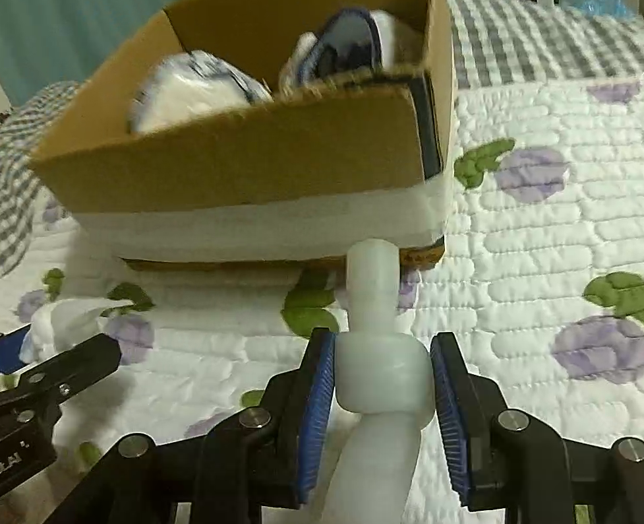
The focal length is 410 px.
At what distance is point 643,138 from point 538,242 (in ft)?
0.375

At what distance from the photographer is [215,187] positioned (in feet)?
0.511

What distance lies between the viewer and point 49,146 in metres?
0.185

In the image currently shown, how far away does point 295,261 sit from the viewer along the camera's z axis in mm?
204

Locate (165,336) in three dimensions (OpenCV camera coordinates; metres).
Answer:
(-0.093, 0.044, 0.225)

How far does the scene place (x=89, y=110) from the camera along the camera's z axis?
0.212 meters

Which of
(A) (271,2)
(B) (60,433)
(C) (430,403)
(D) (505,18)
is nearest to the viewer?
(C) (430,403)

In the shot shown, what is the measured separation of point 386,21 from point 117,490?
274mm

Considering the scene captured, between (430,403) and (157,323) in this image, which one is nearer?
(430,403)

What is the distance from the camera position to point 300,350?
0.194m

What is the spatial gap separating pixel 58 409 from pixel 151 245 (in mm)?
98

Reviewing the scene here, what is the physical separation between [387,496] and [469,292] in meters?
0.119

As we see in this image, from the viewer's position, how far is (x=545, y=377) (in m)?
0.148

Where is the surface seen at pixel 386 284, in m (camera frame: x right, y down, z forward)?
(0.020, 0.007, 0.128)

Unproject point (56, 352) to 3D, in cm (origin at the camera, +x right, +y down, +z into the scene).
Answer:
(-13.3, 4.5, 16.6)

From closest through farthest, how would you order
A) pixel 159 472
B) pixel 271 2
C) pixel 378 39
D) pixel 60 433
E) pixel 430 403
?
pixel 159 472 → pixel 430 403 → pixel 378 39 → pixel 60 433 → pixel 271 2

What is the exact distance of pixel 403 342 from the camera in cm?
11.5

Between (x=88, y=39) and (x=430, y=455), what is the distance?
126.2 centimetres

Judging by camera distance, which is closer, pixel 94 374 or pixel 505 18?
pixel 94 374

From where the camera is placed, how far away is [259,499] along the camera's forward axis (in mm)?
66

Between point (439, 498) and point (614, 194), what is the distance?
0.596 feet

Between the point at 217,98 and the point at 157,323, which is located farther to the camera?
the point at 157,323

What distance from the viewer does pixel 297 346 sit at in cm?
19.5
